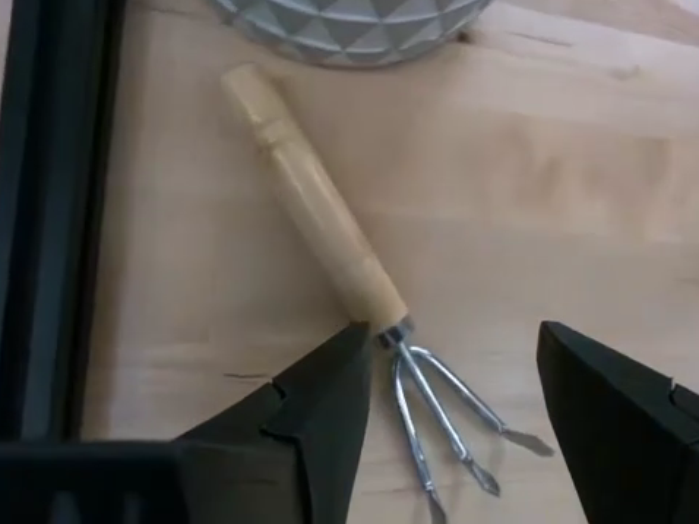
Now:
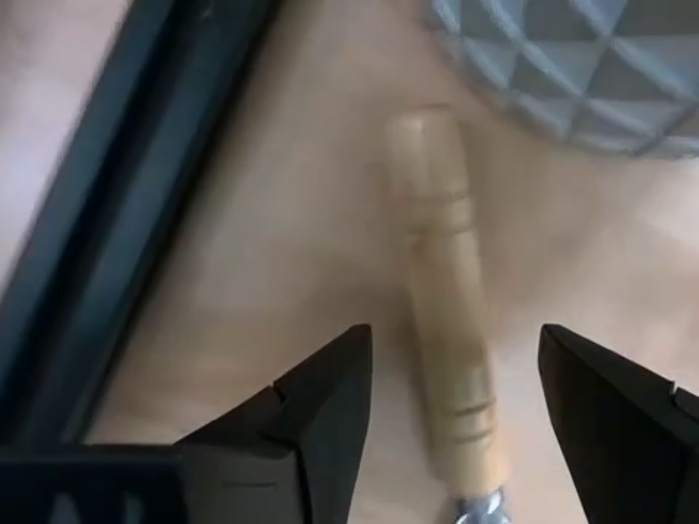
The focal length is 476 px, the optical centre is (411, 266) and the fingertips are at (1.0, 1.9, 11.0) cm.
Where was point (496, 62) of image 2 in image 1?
[265, 19]
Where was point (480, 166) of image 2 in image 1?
[304, 101]
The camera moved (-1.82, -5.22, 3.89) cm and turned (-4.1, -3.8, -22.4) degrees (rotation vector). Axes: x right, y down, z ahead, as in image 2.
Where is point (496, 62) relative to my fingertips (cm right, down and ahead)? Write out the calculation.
Match in image 1: (265, 19)
Lens distortion: small
With the camera's turn undone = (265, 19) rotated by (4.1, 3.8, 22.4) degrees = (407, -55)
Disparity in y = -55 - 62 = -117 px
Pixels from centre = -55 - 266 = -321 px
Depth = (focal length * move down - pixels from centre * move ahead) / disparity = (476 * (-5.22) - (-321) * 3.89) / (-117) = (-2484.72 - (-1248.69)) / (-117) = -1236.03 / (-117) = 10.6 cm
Right of the camera = (x - centre x) * depth / focal length = (496 - 411) * 10.6 / 476 = 1.9 cm
Down from the camera = (y - centre y) * depth / focal length = (62 - 266) * 10.6 / 476 = -4.5 cm
Offset = (right, down, depth) - fingertips = (1.9, -4.5, 10.6) - (1.0, 1.9, 11.0) = (0.9, -6.4, -0.4) cm
Would closing now pinch that exact spot? no
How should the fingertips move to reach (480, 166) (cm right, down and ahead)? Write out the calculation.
Match in image 1: (304, 101)
Lens distortion: small
With the camera's turn undone = (304, 101) rotated by (4.1, 3.8, 22.4) degrees = (412, 41)
Disparity in y = 41 - 166 = -125 px
Pixels from centre = 41 - 266 = -225 px
Depth = (focal length * move down - pixels from centre * move ahead) / disparity = (476 * (-5.22) - (-225) * 3.89) / (-125) = (-2484.72 - (-875.25)) / (-125) = -1609.47 / (-125) = 12.9 cm
Right of the camera = (x - centre x) * depth / focal length = (480 - 411) * 12.9 / 476 = 1.9 cm
Down from the camera = (y - centre y) * depth / focal length = (166 - 266) * 12.9 / 476 = -2.7 cm
Offset = (right, down, depth) - fingertips = (1.9, -2.7, 12.9) - (1.0, 1.9, 11.0) = (0.9, -4.6, 1.9) cm
Would closing now pinch that exact spot? no
